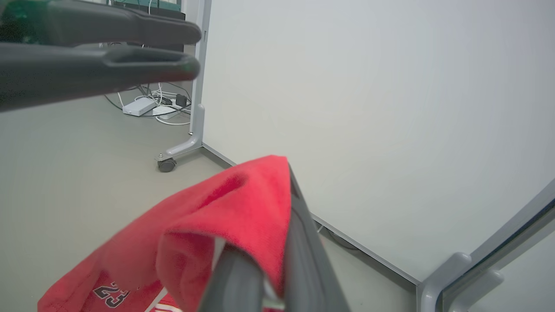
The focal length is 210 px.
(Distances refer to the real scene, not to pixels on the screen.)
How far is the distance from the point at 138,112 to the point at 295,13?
0.984 metres

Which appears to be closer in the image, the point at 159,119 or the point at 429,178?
the point at 429,178

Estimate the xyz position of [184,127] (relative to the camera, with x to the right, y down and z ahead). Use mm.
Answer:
(-499, -145, 1144)

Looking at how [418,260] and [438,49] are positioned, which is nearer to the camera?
[438,49]

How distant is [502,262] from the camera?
1.575 ft

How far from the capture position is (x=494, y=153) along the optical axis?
0.426m

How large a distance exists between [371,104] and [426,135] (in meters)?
0.144

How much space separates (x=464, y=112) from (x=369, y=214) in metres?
0.351

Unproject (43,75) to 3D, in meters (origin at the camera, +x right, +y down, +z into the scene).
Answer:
(-0.076, -0.026, 0.064)

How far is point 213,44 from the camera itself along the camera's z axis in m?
0.718

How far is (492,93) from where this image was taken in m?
0.397

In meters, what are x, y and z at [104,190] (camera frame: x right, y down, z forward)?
(-0.574, 0.119, 0.690)

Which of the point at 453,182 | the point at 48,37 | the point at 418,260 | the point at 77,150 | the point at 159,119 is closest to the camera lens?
the point at 48,37

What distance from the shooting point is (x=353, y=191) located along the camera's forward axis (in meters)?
0.627

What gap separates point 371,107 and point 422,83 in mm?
115

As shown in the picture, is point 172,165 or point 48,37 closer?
point 48,37

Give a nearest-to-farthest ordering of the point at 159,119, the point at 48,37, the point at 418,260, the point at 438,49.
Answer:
the point at 48,37 < the point at 438,49 < the point at 418,260 < the point at 159,119

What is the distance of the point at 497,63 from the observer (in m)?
0.379

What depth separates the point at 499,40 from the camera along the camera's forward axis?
36.6 centimetres

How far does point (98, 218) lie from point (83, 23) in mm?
719

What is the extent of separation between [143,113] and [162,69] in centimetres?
125.9

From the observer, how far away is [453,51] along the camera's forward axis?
40.9 centimetres

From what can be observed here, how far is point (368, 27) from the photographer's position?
473 mm
